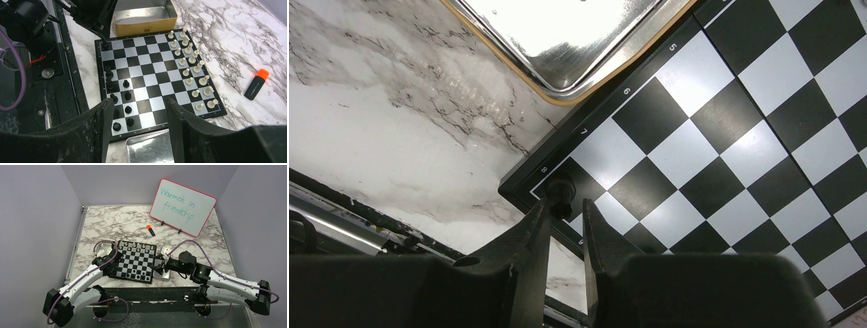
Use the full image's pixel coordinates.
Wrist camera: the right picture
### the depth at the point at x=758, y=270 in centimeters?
3.3 cm

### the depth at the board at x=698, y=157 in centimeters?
17.5 cm

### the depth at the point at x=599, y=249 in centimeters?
8.3 cm

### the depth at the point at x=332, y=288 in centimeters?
3.1 cm

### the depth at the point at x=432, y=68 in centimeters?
16.0 cm

